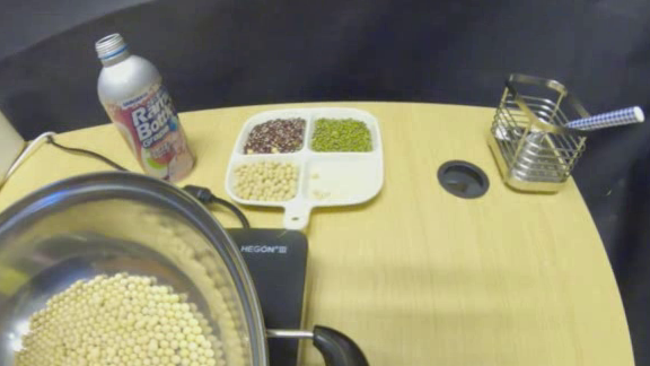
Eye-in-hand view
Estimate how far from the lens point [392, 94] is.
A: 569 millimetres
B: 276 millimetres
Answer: A: 569 millimetres
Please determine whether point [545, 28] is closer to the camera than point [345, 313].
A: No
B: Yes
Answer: A: No
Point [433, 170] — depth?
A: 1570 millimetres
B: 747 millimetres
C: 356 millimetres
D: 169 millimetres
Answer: C: 356 millimetres
